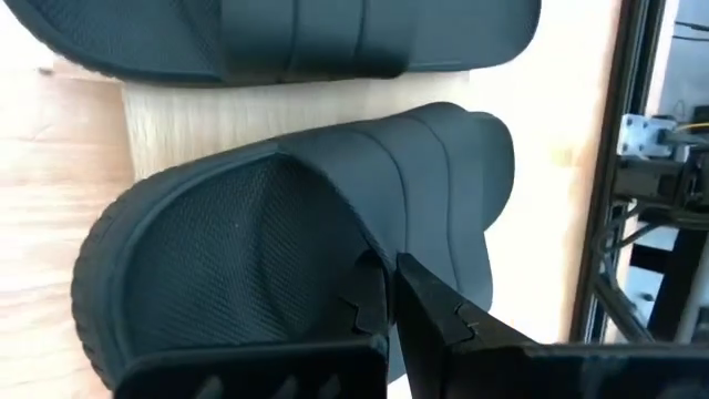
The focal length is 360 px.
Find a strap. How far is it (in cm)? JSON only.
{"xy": [299, 40], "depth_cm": 11.7}
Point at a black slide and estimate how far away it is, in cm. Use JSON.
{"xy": [168, 42], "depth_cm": 12.0}
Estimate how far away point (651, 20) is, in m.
0.435
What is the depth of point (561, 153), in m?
0.405
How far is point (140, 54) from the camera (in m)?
0.116
